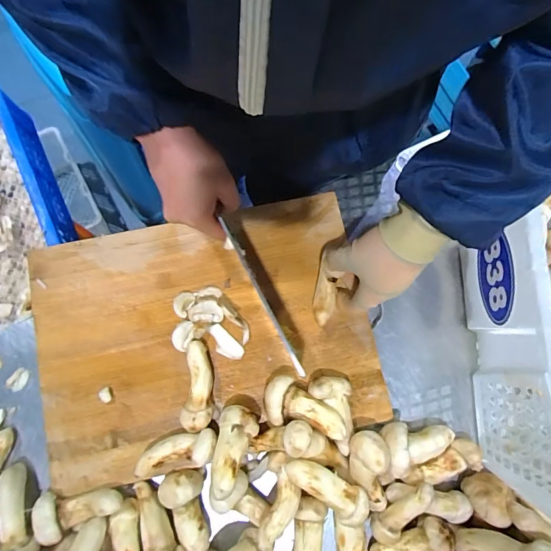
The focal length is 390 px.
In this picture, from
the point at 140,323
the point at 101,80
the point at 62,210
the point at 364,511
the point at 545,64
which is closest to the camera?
the point at 545,64

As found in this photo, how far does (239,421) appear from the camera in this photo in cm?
39.6

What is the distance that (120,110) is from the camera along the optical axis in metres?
0.298

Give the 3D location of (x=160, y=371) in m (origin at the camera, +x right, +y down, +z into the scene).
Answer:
(-0.129, 0.108, 0.438)

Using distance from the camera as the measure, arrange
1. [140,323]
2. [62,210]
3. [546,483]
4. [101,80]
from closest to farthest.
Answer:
1. [101,80]
2. [546,483]
3. [140,323]
4. [62,210]

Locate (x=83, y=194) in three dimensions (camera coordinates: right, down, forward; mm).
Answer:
(-563, -238, 1142)

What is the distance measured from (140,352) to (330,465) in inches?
9.53

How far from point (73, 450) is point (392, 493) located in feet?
1.139

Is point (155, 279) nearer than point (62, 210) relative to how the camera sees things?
Yes

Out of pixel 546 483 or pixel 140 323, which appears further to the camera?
pixel 140 323

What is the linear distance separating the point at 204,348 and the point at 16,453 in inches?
9.62

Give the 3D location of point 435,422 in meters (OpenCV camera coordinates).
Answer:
(0.188, 0.172, 0.458)

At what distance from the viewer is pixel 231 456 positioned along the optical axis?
384mm

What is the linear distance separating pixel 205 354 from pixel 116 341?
4.07 inches

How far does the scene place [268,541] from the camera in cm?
38.7

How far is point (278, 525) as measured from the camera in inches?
15.27

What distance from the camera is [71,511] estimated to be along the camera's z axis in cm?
39.9

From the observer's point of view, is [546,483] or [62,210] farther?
[62,210]

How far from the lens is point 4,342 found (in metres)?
0.456

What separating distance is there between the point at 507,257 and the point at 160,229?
0.380 m

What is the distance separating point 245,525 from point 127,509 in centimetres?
12.7

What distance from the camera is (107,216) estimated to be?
130.5 cm

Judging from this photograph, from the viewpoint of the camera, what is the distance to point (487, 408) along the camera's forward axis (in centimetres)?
43.5
